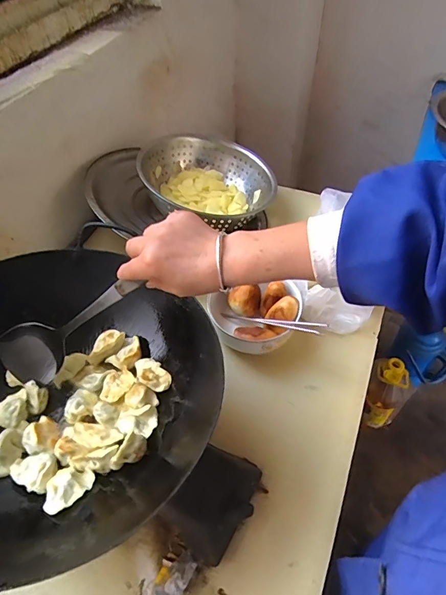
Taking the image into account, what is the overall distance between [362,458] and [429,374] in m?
0.347

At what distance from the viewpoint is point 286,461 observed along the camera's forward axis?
2.167 feet

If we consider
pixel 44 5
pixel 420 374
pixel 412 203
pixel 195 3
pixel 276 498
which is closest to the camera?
pixel 412 203

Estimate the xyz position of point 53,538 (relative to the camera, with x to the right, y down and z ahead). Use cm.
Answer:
(-18.9, 27.0, 45.6)

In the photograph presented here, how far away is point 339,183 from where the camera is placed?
1894 mm

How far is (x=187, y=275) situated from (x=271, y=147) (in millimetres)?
1382

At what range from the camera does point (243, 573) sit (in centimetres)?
56.6

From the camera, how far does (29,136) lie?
78.3cm

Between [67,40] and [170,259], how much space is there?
2.515ft

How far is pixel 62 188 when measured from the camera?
0.919 metres

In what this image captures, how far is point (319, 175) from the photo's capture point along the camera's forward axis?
187.4cm

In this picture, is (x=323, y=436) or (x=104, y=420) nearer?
(x=104, y=420)

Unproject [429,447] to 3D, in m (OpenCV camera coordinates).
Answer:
(0.694, 0.505, 1.373)

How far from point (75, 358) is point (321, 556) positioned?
45.7cm

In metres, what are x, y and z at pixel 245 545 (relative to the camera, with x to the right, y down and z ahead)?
(0.032, 0.355, 0.585)

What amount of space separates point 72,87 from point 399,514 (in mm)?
930

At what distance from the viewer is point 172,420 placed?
2.091ft

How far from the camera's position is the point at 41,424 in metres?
0.578

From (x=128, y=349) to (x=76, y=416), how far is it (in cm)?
12.0

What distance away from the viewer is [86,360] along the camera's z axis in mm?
631

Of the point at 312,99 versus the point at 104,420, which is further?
the point at 312,99

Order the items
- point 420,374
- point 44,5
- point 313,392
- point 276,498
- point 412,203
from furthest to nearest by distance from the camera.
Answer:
1. point 420,374
2. point 44,5
3. point 313,392
4. point 276,498
5. point 412,203

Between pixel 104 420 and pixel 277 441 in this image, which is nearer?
pixel 104 420
